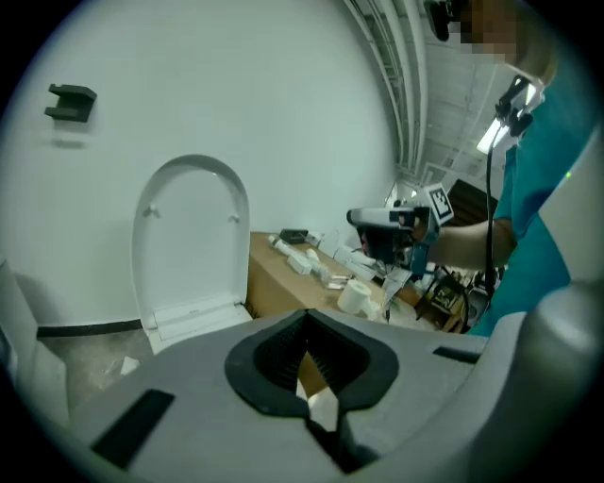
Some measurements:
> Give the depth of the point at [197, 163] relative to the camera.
12.4 inches.
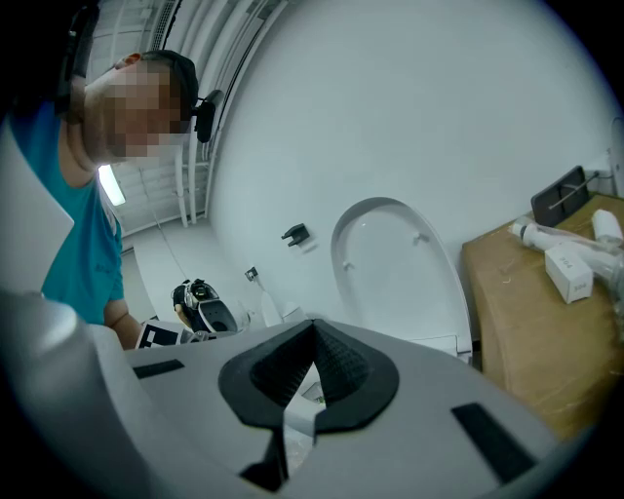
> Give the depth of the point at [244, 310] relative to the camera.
76.6 inches.
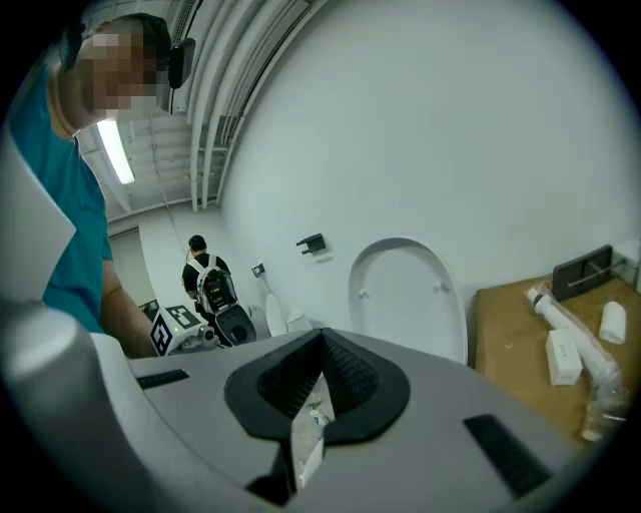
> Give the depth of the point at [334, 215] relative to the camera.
33.3 inches.
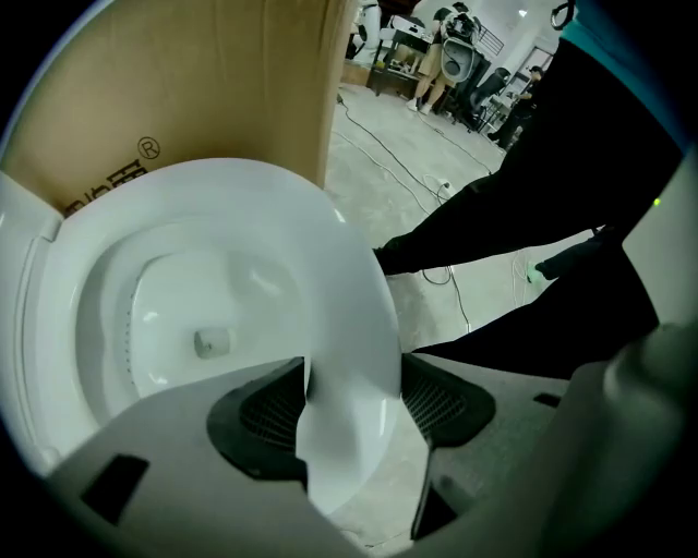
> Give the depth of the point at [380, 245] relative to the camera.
25.2 inches.
